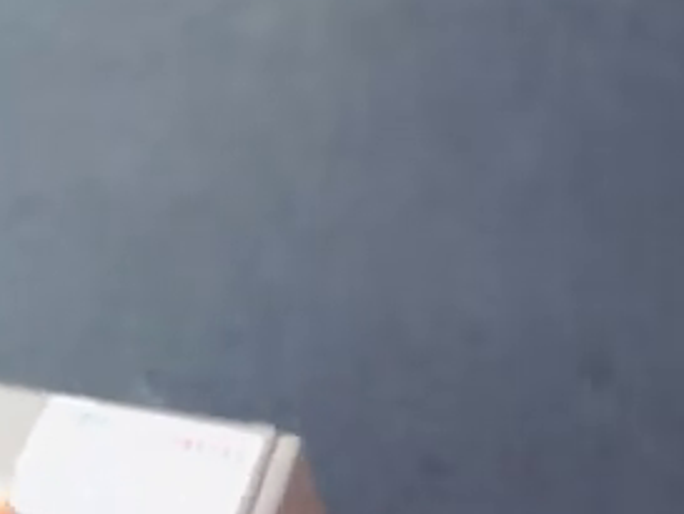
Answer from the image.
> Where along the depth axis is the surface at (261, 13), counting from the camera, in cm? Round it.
Relative to the camera, the surface at (261, 13) sits at a depth of 68 centimetres.
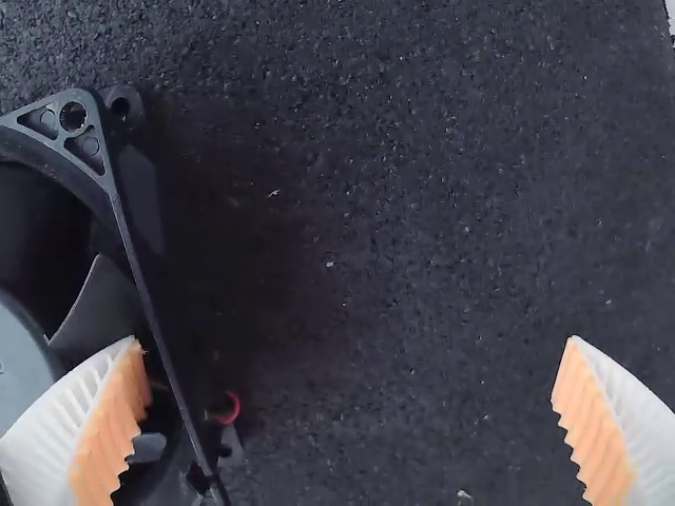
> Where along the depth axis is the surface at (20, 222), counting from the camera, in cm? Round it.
Relative to the camera, the surface at (20, 222) sits at a depth of 9 centimetres.
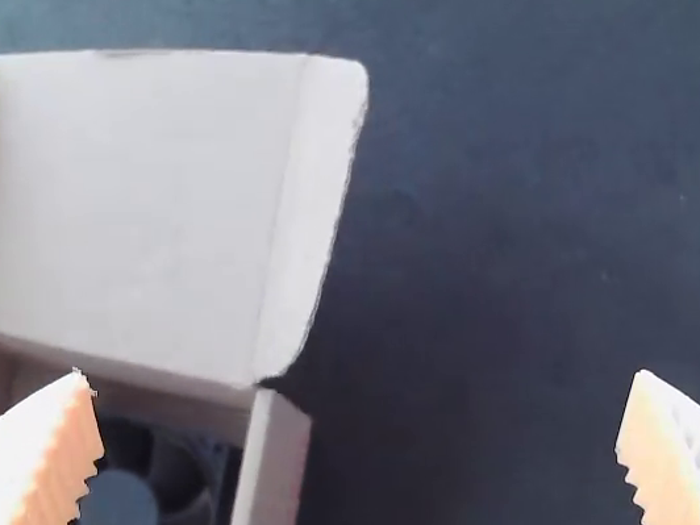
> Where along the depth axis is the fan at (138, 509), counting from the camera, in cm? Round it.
Relative to the camera, the fan at (138, 509) sits at a depth of 29 centimetres.
